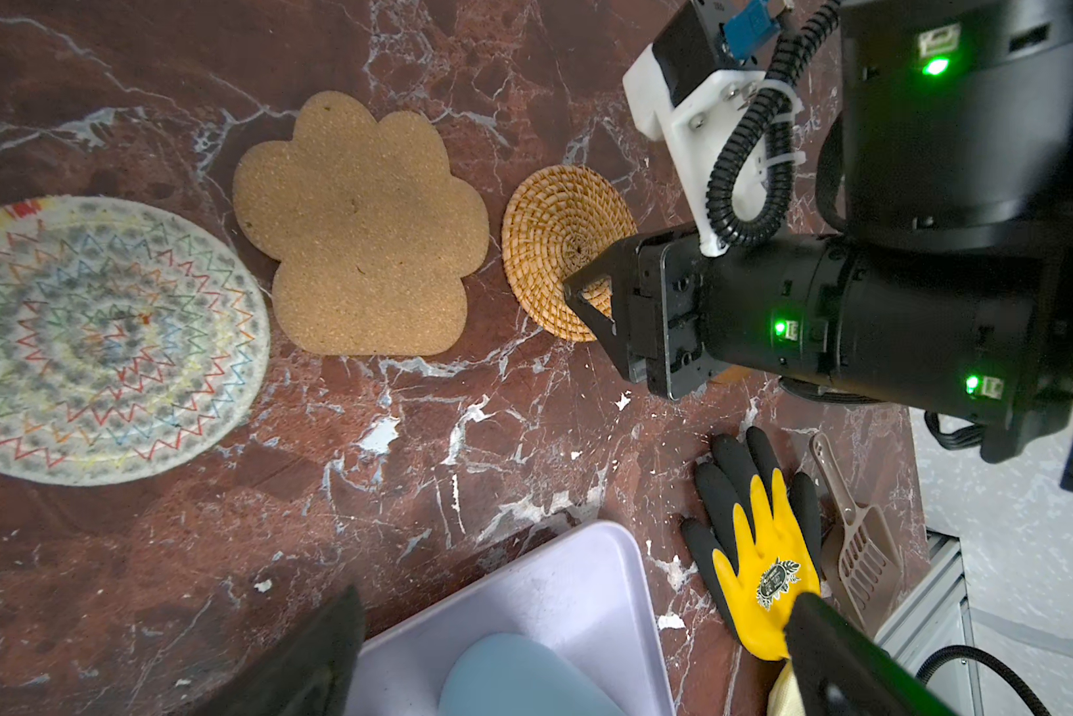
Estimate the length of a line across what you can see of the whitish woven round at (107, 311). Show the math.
True size ~ 10.5 cm
Edges: (107, 197), (107, 484)
Size in pixels = 484 - 197 = 287 px
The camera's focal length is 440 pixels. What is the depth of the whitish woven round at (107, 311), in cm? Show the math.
Depth = focal length * true size / size in pixels = 440 * 10.5 / 287 = 16.1 cm
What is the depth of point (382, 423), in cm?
23.2
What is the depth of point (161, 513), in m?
0.186
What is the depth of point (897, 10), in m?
0.100
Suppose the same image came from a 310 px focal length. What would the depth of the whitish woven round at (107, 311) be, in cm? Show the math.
Depth = focal length * true size / size in pixels = 310 * 10.5 / 287 = 11.3 cm
